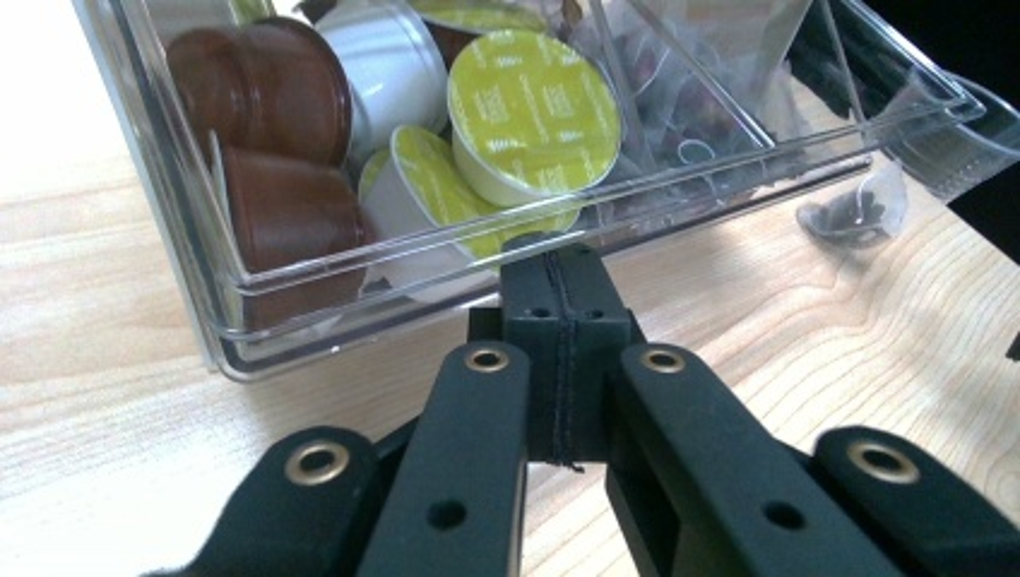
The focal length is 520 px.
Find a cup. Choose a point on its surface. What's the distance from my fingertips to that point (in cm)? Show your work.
Where the fingertips would meet: pixel (533, 266), depth ~ 10.8 cm
Cup: pixel (374, 30), depth ~ 15.2 cm
Forward = object depth - fingertip depth = 15.2 - 10.8 = 4.4 cm
Right of the fingertips ~ -4.4 cm
Down from the fingertips ~ -7.1 cm
Straight-line distance = sqrt(forward**2 + right**2 + down**2) = sqrt(4.4**2 + (-4.4)**2 + (-7.1)**2) = 9.4 cm
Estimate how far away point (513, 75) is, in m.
0.150
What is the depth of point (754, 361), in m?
0.246
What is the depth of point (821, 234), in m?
0.316
